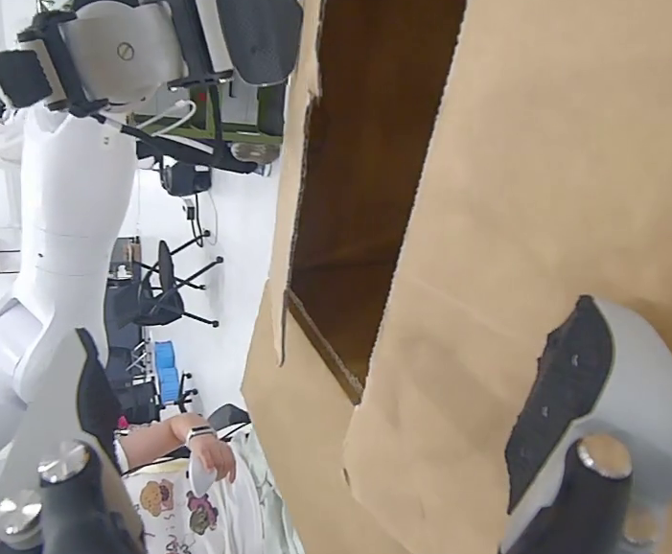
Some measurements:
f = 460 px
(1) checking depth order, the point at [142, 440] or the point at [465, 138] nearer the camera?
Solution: the point at [465, 138]
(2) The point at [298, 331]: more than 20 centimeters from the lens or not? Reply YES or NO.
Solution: YES
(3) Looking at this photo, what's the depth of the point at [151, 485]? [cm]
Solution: 92.8 centimeters
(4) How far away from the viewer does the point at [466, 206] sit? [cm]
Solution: 14.4 centimeters
